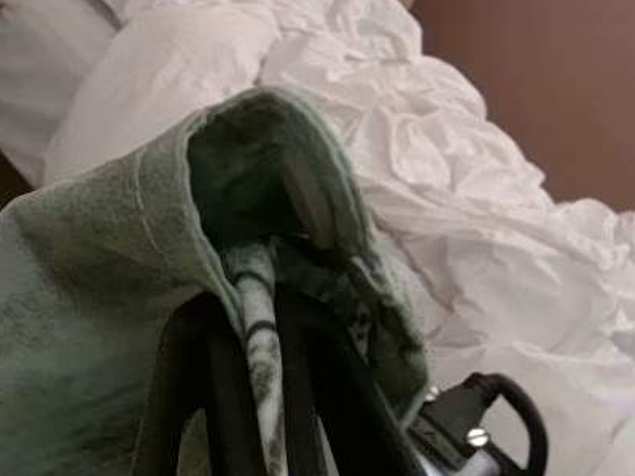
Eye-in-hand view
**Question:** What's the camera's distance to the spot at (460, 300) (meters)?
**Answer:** 1.19 metres.

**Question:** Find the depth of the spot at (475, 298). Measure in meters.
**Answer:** 1.18 metres.

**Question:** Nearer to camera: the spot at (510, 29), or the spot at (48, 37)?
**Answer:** The spot at (48, 37).

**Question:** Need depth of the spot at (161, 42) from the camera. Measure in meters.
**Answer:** 1.45 metres.

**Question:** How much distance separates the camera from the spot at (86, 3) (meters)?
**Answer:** 1.63 metres.

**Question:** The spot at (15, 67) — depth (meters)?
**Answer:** 1.64 metres.

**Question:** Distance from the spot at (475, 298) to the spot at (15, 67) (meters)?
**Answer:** 0.87 metres.

